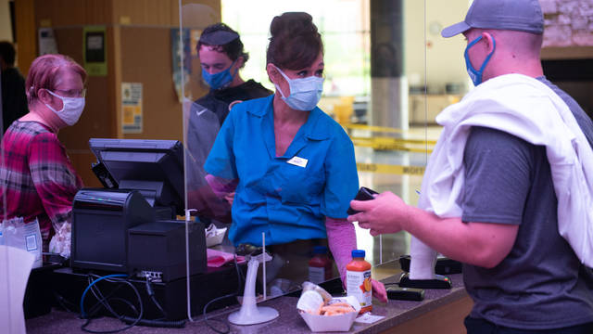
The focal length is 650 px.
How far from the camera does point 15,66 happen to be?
5.11m

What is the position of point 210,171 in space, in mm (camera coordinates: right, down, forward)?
(-278, 14, 2111)

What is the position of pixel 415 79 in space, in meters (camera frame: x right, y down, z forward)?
(1.37, -1.01, 7.50)

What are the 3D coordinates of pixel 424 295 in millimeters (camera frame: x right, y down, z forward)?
(462, 462, 2346)

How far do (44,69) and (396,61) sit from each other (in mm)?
5373

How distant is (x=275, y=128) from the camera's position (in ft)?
7.15

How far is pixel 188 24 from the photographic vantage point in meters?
2.00

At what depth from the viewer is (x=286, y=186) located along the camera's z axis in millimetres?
2131

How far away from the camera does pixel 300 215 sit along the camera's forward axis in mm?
2186

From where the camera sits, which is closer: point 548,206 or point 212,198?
point 548,206

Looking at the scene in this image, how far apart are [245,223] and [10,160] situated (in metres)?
0.94

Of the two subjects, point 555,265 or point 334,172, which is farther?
point 334,172

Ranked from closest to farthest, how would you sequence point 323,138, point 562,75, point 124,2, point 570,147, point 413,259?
point 570,147, point 413,259, point 323,138, point 562,75, point 124,2

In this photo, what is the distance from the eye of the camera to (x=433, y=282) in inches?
97.0

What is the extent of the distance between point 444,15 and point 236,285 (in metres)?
3.20

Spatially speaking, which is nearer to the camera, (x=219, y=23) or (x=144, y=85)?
(x=219, y=23)

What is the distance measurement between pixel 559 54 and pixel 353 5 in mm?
1446

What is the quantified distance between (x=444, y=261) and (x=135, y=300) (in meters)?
1.30

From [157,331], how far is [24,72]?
4119mm

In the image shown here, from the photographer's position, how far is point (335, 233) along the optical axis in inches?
88.0

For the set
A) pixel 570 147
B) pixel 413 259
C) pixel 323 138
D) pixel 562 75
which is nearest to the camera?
pixel 570 147

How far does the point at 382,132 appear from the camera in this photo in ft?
23.1

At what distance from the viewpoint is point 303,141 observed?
216 cm
